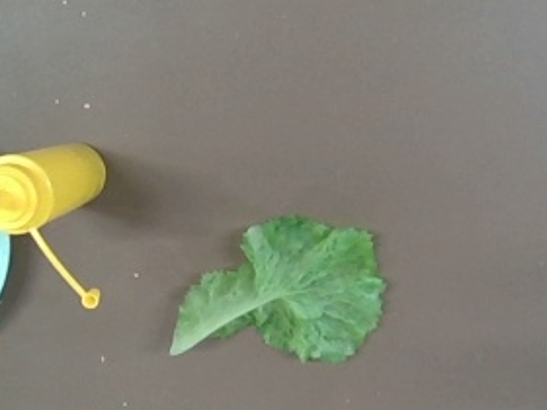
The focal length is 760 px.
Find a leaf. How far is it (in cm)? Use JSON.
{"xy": [311, 287], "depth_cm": 58.3}
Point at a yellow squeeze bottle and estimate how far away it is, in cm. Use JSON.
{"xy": [24, 190], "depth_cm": 43.4}
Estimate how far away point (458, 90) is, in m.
0.57
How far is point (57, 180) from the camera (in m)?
0.47
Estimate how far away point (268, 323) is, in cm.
60.0
